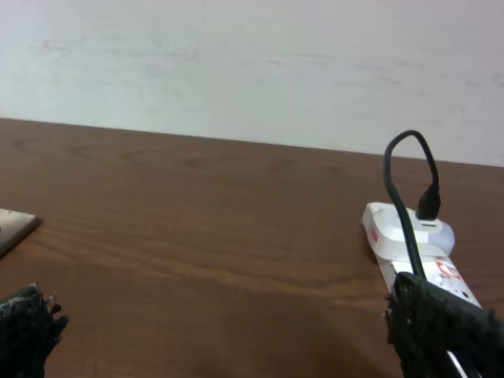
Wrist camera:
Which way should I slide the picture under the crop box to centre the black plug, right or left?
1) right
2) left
2)
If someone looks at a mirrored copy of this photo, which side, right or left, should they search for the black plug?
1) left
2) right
1)
